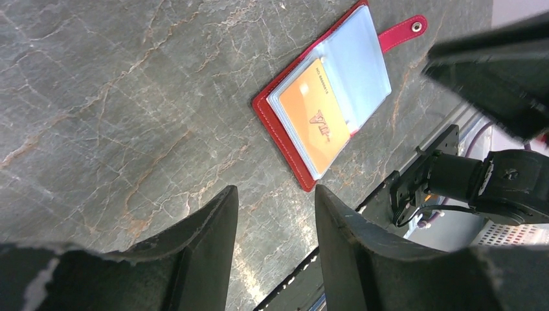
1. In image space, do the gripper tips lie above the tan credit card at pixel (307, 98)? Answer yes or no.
No.
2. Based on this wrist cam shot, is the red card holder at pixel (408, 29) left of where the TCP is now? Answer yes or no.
No.
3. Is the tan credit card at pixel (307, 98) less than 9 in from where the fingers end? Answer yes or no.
Yes.
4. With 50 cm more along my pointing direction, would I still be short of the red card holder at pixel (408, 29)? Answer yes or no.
No.
